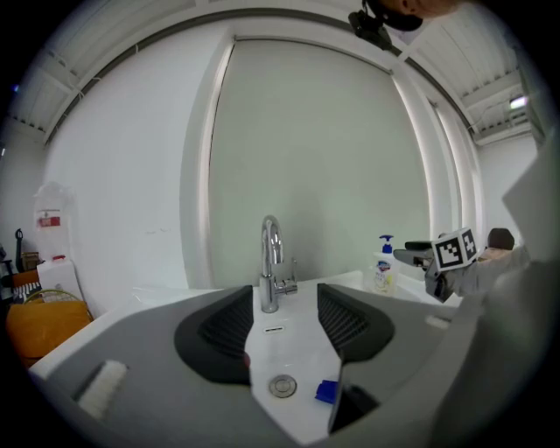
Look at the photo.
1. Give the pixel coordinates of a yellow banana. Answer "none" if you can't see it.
none
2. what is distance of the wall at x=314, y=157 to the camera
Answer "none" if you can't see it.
~22.0 inches
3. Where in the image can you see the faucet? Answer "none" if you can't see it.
x=269, y=293
